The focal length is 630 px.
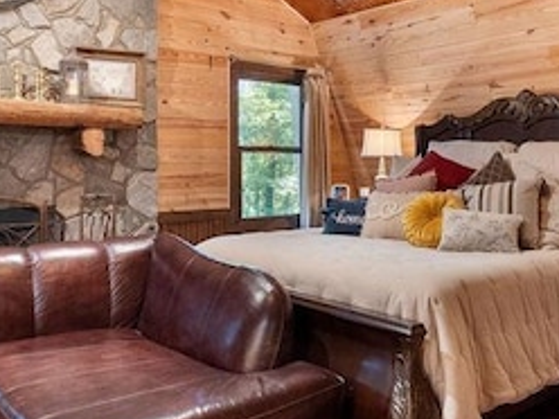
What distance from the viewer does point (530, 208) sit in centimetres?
292

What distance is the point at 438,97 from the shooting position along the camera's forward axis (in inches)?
181

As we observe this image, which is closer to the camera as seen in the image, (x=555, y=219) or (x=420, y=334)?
(x=420, y=334)

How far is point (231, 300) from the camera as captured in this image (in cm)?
232

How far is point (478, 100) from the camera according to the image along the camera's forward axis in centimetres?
430

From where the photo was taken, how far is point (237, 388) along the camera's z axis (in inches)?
79.6

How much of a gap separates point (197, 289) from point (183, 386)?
0.52 m

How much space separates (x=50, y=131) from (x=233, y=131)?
1.35 meters

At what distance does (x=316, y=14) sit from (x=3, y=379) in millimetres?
3950

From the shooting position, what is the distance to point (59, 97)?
14.4 feet

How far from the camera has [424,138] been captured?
452cm

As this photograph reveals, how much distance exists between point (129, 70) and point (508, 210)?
9.48 feet

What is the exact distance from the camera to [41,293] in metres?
2.77

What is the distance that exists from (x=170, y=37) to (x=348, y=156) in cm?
185

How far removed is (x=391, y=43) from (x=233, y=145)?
151 cm

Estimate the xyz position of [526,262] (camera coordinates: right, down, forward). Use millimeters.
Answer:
(1001, 215, 2430)

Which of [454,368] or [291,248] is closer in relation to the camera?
[454,368]

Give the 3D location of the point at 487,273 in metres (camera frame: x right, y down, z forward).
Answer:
(0.77, 0.24, 2.24)

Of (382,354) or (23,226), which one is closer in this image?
(382,354)

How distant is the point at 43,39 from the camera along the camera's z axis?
4.39 m

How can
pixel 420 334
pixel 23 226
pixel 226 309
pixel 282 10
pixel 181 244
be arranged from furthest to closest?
1. pixel 282 10
2. pixel 23 226
3. pixel 181 244
4. pixel 226 309
5. pixel 420 334

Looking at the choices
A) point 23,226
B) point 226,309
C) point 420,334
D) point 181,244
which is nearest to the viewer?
point 420,334

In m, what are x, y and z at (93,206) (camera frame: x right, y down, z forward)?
(-1.21, -0.04, 4.59)
